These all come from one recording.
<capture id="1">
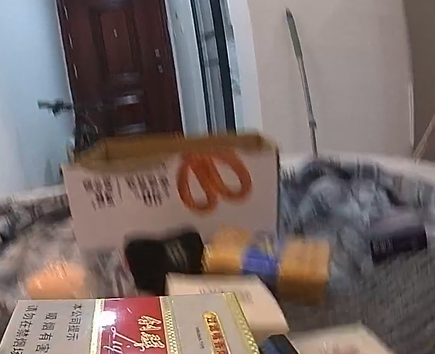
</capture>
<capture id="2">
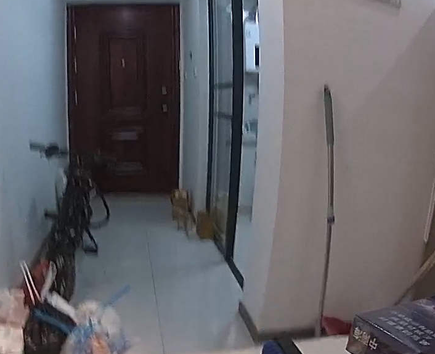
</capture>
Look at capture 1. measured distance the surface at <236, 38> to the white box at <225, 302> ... 6.3 feet
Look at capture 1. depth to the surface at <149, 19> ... 13.3 feet
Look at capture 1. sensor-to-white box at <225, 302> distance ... 0.4 feet
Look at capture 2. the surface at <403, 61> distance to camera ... 5.3 feet
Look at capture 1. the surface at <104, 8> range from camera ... 12.8 feet
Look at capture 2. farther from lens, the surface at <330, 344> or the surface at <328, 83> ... the surface at <328, 83>
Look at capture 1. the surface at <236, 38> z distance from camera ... 6.2 feet
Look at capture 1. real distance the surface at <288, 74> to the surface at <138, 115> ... 9.2 feet
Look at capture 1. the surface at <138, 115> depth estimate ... 14.0 feet
